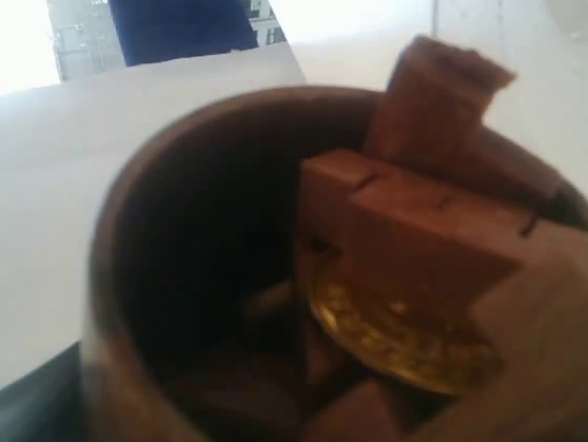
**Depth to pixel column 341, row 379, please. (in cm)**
8.4

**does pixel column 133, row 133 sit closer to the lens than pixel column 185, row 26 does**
yes

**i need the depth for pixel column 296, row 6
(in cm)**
54.7

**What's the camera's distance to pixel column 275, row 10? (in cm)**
60.6

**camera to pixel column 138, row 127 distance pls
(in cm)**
55.4

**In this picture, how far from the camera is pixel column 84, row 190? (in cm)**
51.5

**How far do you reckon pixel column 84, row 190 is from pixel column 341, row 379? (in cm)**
48.4

